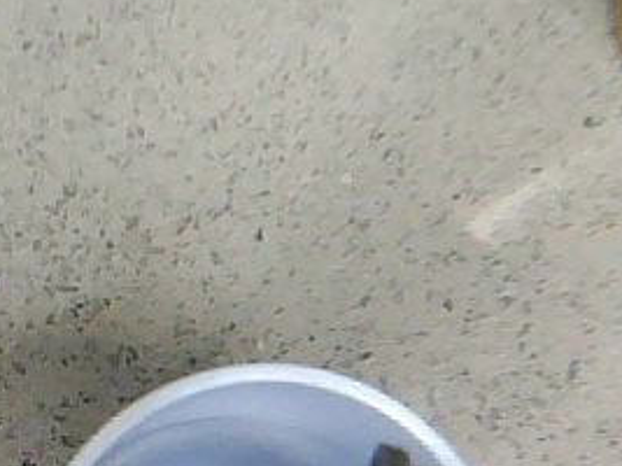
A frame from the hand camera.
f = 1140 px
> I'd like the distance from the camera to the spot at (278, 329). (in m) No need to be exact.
Approximately 0.29 metres.
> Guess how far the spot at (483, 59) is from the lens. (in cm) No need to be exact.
Approximately 33 centimetres.
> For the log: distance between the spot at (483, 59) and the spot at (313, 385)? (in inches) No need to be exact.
Approximately 7 inches.
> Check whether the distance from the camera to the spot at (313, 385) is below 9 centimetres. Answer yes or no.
No.
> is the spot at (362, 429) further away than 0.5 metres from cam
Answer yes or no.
No.
